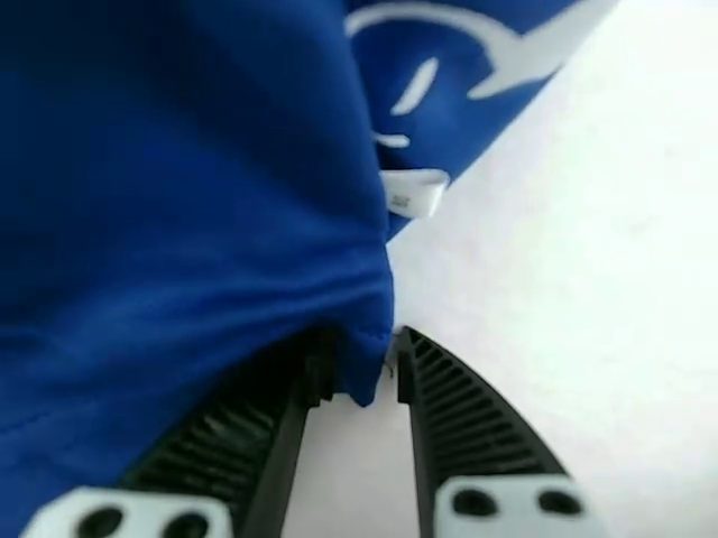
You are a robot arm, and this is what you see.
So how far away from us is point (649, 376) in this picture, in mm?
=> The camera is 128 millimetres from point (649, 376).
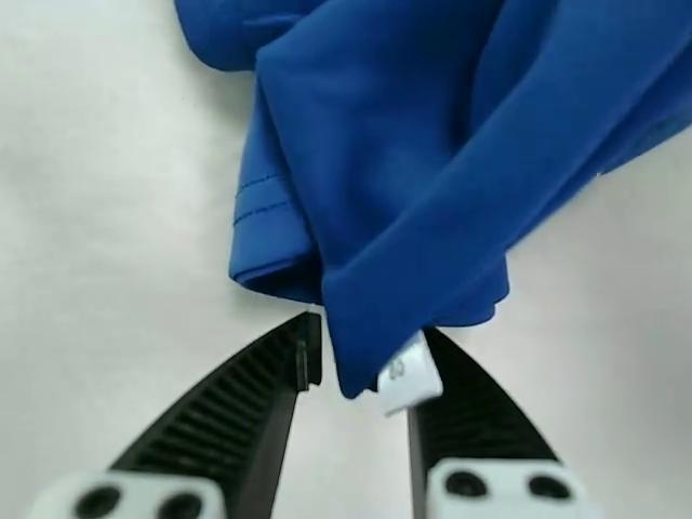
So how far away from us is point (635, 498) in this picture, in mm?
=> The camera is 166 millimetres from point (635, 498).
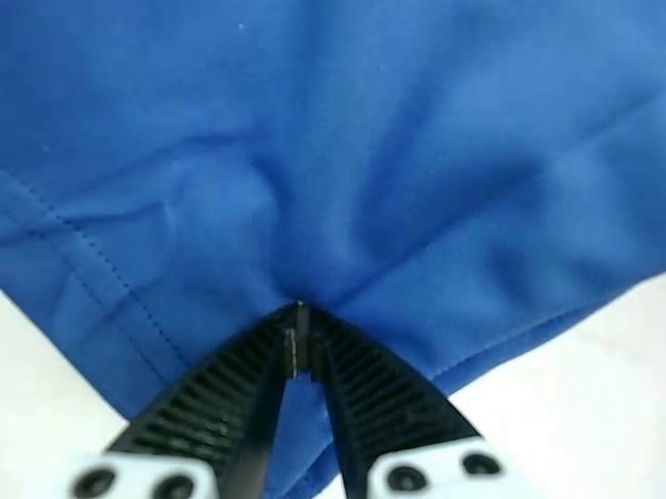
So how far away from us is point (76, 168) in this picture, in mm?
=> The camera is 112 millimetres from point (76, 168).
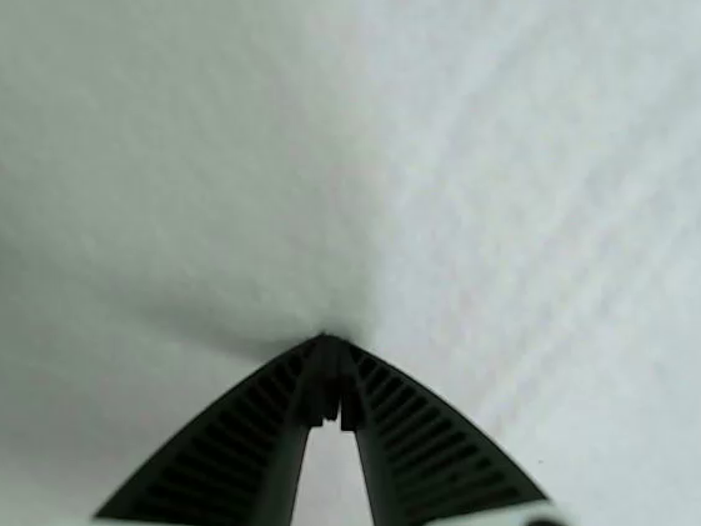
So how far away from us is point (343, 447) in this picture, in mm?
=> The camera is 163 millimetres from point (343, 447).
